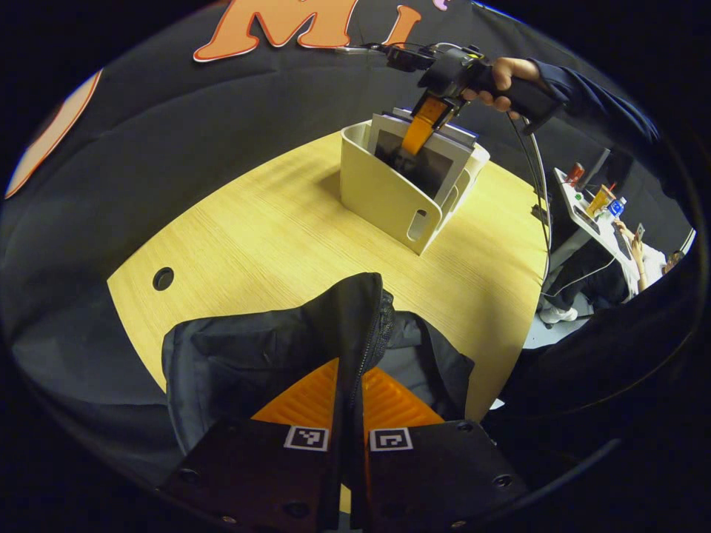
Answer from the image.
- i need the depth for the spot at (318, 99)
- About 490 millimetres
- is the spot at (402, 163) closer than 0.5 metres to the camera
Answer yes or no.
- Yes
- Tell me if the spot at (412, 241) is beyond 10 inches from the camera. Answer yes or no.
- Yes
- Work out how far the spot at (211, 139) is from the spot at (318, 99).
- About 318 millimetres
